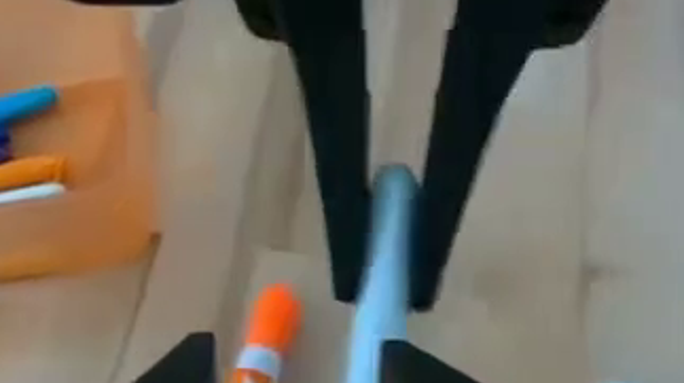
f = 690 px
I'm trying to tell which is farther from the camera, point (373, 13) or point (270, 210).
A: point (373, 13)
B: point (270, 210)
A
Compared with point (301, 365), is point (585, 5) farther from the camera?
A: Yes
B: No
B
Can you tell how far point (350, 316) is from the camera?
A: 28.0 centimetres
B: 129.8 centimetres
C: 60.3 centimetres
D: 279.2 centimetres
A
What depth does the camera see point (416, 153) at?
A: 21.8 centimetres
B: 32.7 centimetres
B
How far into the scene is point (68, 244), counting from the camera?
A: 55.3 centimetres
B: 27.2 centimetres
B
